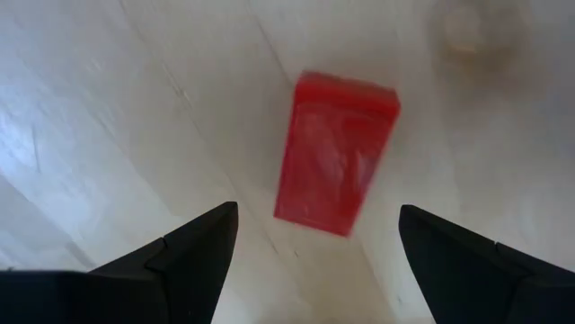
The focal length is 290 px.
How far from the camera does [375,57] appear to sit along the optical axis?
0.331ft

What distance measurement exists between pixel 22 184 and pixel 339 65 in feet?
0.66

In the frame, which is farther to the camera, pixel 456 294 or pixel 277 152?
pixel 277 152

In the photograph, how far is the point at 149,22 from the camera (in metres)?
0.11

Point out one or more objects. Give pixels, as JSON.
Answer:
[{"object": "flat red rectangular block", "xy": [337, 154]}]

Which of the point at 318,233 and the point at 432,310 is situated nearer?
the point at 432,310

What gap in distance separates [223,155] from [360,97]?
0.226 feet

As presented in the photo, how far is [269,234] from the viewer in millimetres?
158

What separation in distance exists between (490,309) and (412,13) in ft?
0.28

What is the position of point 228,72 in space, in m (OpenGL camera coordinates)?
(-0.024, 0.036, -0.114)

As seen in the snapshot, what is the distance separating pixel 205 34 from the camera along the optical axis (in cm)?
10.8

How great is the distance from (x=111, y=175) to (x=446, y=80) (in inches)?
6.53

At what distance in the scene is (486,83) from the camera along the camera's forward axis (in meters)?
0.10

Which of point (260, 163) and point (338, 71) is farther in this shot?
point (260, 163)

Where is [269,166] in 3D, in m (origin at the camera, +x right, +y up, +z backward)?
(-0.009, -0.001, -0.134)

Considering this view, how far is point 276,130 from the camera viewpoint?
0.12 metres

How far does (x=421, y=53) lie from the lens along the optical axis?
98 millimetres

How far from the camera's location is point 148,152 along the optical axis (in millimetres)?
144
